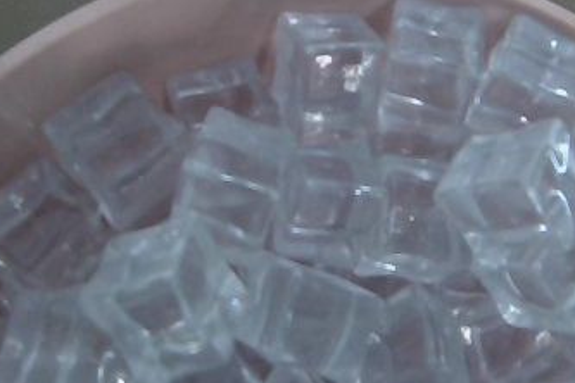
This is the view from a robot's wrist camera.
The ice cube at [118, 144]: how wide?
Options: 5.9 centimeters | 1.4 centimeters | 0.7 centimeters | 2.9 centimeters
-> 2.9 centimeters
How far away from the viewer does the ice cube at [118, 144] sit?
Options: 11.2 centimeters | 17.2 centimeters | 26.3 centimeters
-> 17.2 centimeters
